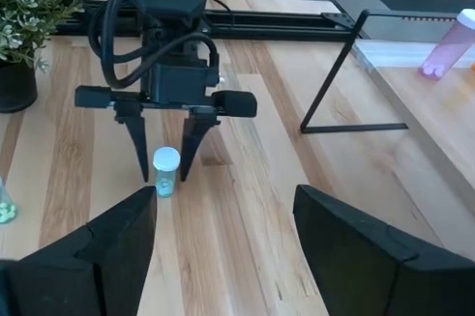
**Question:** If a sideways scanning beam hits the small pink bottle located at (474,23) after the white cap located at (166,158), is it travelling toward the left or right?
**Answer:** right

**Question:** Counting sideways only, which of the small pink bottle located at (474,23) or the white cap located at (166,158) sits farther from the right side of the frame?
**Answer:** the white cap

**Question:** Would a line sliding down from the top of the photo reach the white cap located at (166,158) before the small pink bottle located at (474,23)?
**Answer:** no

